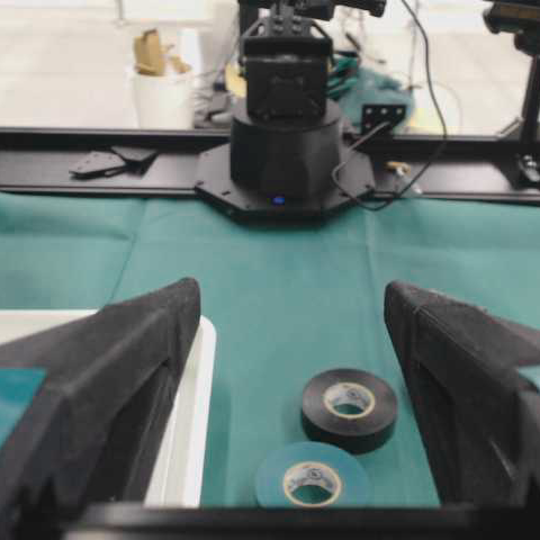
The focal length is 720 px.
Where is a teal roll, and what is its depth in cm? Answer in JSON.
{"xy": [311, 475], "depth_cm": 47.1}
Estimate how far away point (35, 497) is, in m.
0.089
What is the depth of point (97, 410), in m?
0.104
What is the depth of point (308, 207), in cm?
75.7
